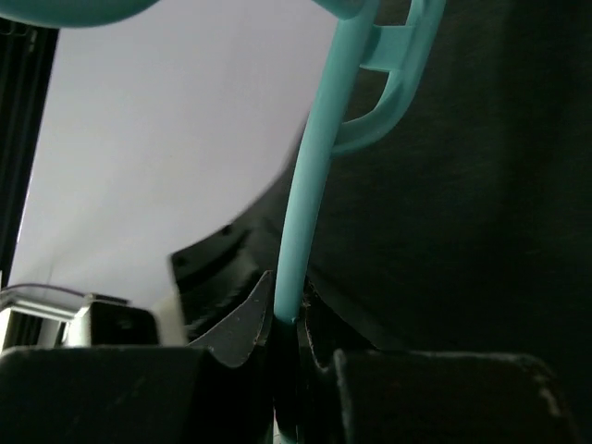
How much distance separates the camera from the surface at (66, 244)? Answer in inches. 33 in
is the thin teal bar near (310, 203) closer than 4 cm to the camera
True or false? false
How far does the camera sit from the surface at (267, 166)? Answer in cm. 86 cm
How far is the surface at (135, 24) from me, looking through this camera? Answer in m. 0.77 m
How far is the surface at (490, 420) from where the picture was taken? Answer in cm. 3 cm
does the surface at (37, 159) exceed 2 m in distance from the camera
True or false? false
